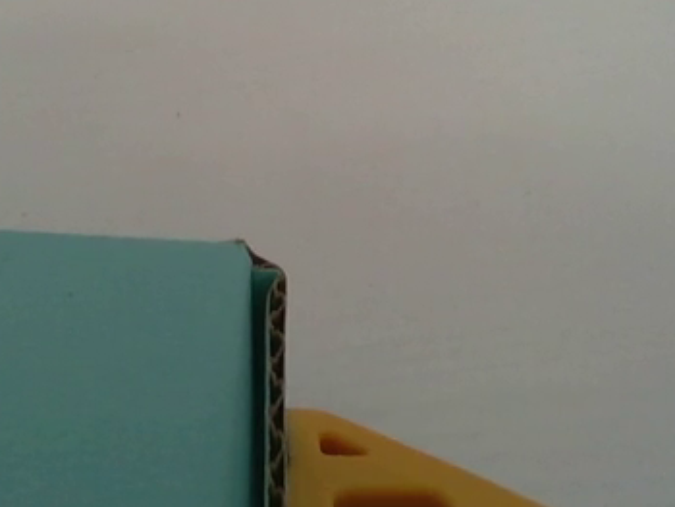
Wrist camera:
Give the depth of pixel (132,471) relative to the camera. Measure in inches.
2.7

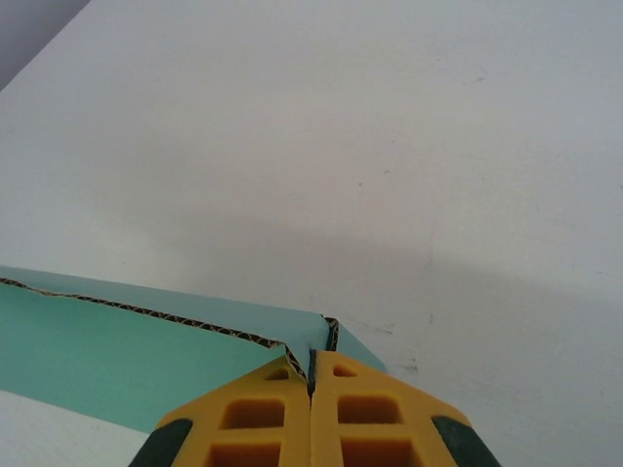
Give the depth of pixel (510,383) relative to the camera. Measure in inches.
6.9

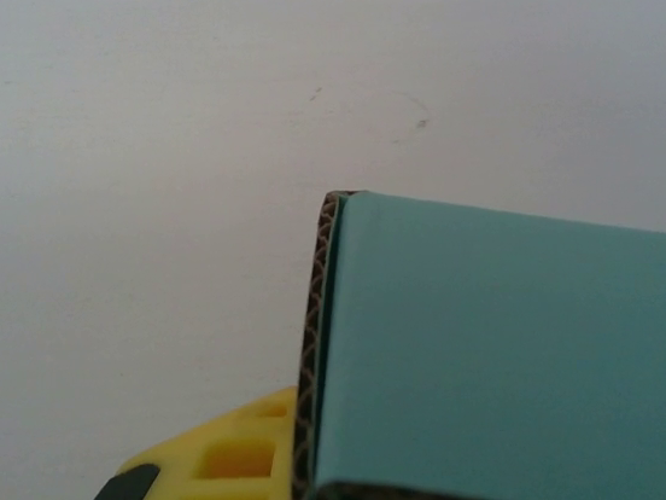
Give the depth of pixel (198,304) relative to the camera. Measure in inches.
5.5

